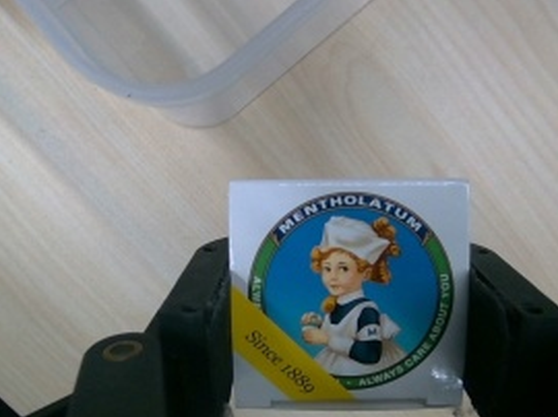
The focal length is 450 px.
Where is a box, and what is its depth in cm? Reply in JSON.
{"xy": [350, 246], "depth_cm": 8.3}
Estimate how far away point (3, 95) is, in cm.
22.1
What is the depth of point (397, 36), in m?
0.238
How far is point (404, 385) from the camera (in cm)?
8.6
